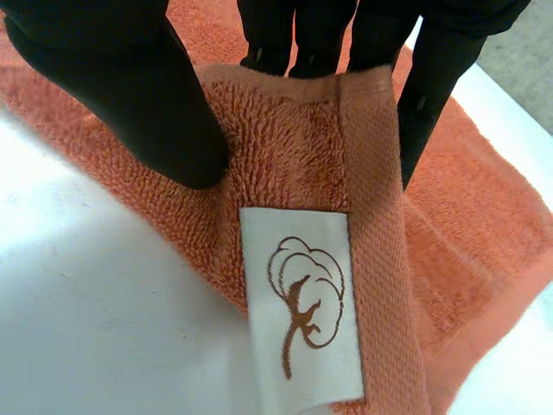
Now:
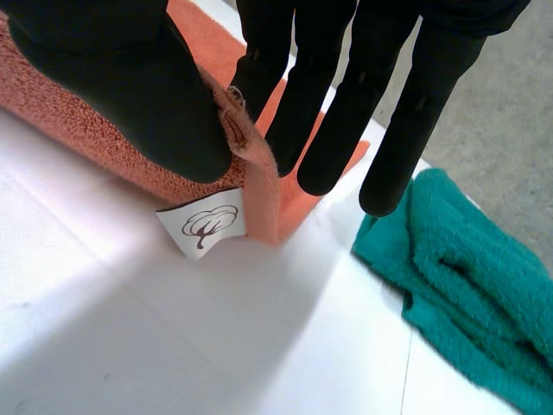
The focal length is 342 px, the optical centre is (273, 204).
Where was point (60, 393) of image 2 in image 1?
out of view
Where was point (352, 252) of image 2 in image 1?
out of view
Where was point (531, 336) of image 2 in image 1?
out of view
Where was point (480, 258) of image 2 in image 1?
out of view
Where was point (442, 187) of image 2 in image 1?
out of view
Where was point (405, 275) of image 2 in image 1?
out of view
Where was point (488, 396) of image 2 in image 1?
out of view
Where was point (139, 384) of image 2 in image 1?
out of view
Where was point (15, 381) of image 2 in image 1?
out of view
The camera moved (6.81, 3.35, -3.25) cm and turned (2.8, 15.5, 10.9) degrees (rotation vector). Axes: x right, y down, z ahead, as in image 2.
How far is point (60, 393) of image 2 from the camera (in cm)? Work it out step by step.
In image 1: out of view, so can't triangulate
Depth ≈ 11.1 cm
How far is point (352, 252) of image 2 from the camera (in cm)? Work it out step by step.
In image 1: out of view, so can't triangulate
Depth ≈ 23.4 cm
